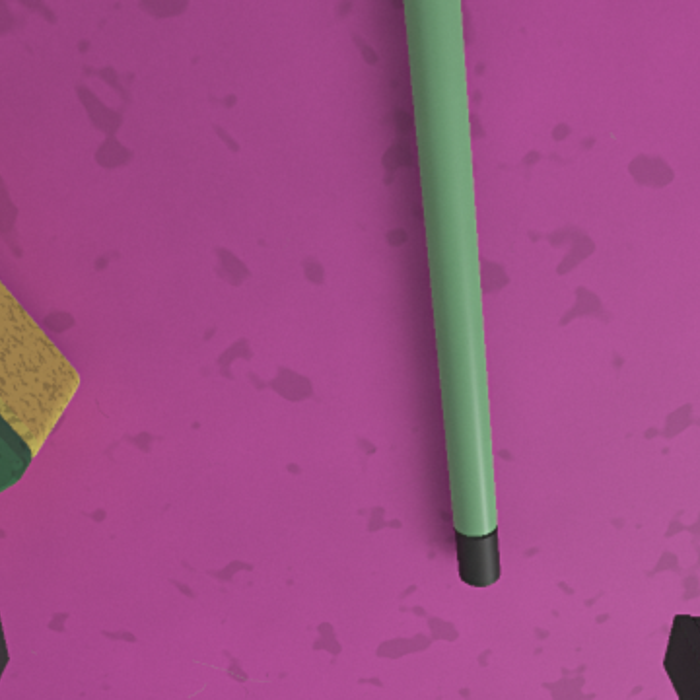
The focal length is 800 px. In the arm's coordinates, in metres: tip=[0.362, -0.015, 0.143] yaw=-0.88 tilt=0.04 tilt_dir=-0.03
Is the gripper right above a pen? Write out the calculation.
Pen: pixel (455, 277)
Where the gripper would land: (329, 441)
Offset right in the picture ≈ 0.021 m
Offset up in the picture ≈ 0.037 m
Picture right, in the arm's axes = (cos(yaw), sin(yaw)) = (cos(-0.88), sin(-0.88)) = (0.637, -0.771)
Picture up, in the arm's axes = (-sin(yaw), cos(yaw)) = (0.771, 0.637)
Move = offset right × picture right + offset up × picture up = 0.021 × (0.637, -0.771) + 0.037 × (0.771, 0.637) = (0.042, 0.007) m
Target = tip + move = (0.362, -0.015) + (0.042, 0.007) = (0.404, -0.008) m
Distance to move = √(0.042² + 0.007²) = 0.043 m
Lined up (within 0.02 m)? 0.043 ≥ 0.02, so no
